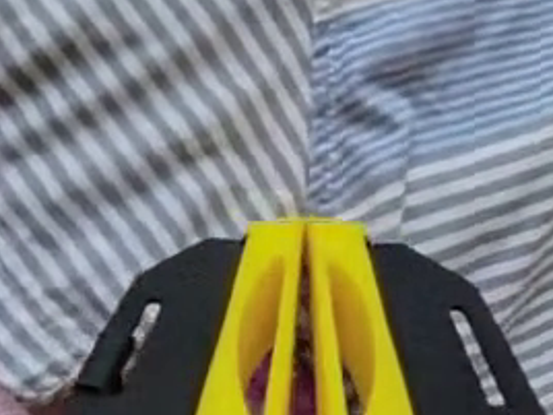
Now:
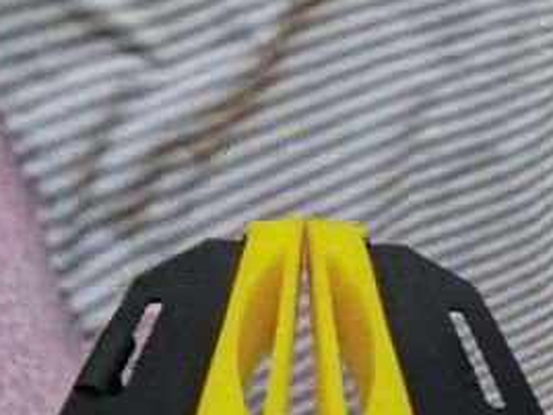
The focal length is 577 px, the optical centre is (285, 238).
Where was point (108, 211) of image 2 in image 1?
out of view
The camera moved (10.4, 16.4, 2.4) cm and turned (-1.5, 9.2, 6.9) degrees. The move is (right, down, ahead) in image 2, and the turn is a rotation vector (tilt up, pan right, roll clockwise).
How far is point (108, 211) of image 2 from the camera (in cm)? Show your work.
Same point in image 1: out of view, so can't triangulate
Estimated depth ≈ 22.5 cm
